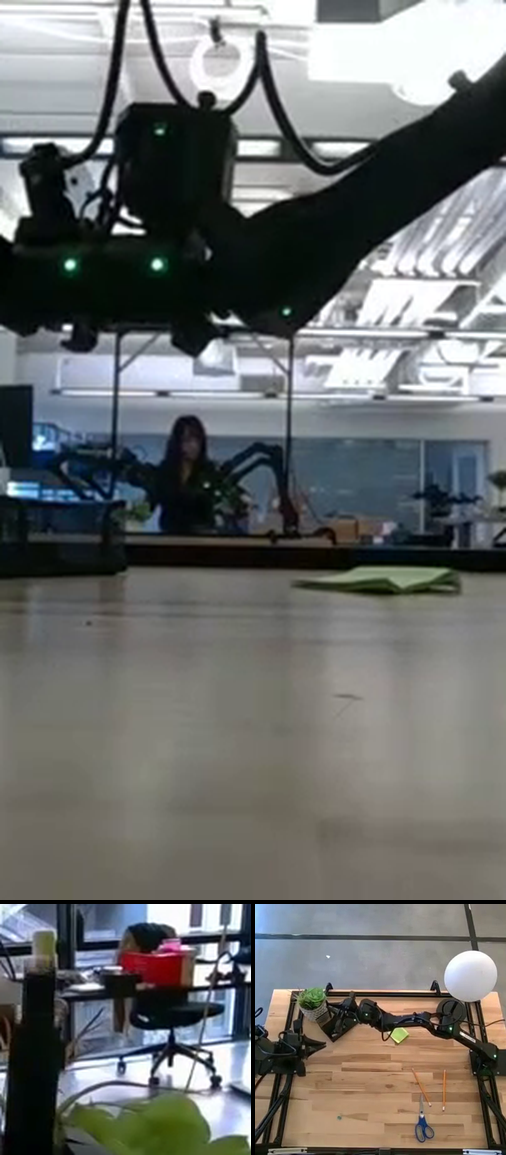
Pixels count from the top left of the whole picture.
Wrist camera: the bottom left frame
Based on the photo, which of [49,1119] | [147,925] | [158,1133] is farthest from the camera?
[147,925]

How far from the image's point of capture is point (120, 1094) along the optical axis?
10.474 ft

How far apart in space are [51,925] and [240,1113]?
162.4cm

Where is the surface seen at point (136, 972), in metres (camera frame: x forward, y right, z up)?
(2.227, 0.032, 0.231)

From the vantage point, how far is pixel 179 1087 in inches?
130.46

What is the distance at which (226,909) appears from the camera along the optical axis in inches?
161.19

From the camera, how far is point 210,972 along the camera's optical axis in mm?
2453

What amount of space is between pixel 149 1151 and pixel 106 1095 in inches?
116.72

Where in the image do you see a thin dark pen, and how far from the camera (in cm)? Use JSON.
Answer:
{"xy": [27, 1094], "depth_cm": 10.0}

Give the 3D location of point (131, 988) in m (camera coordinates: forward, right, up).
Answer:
(2.099, 0.013, 0.157)

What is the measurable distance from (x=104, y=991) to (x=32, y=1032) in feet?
6.33

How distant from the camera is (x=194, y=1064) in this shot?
3.65 metres

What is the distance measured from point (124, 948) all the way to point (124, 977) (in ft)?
3.91

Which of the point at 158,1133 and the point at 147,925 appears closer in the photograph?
the point at 158,1133

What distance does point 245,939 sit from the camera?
421.7cm

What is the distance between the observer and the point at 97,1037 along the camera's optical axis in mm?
3591

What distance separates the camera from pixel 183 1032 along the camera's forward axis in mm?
3858
